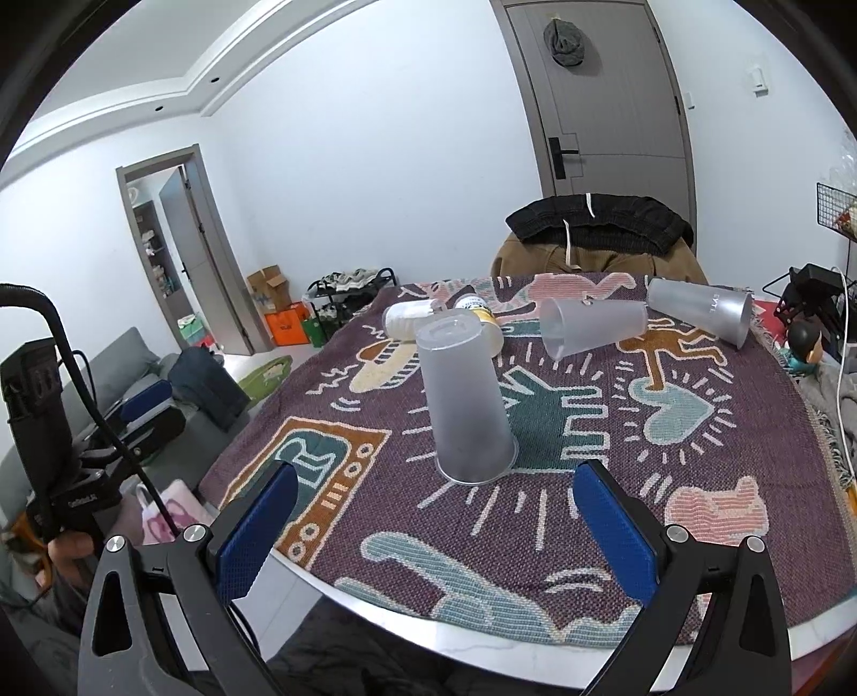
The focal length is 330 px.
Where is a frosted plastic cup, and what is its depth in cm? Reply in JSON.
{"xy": [474, 440], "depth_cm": 28.0}
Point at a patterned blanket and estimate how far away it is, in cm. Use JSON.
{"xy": [700, 426], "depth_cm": 26.4}
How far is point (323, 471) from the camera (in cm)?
35.7
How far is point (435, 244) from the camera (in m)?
1.945
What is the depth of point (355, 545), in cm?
26.8
